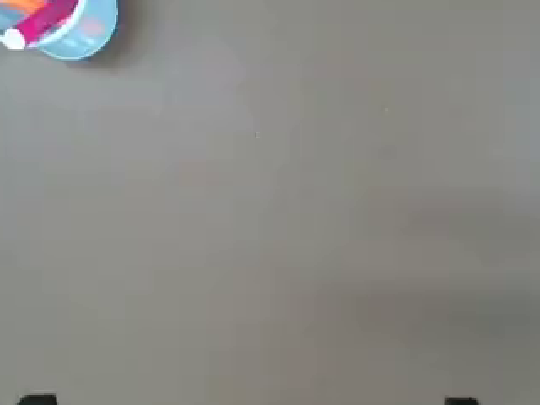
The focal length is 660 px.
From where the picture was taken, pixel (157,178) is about 0.58 m away.
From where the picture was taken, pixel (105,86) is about 0.57 m away.
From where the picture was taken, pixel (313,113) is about 0.56 m away.
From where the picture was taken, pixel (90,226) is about 0.58 m away.
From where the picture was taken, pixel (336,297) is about 0.58 m away.
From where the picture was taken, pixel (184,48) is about 0.56 m away.
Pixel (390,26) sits 0.55 m from the camera.
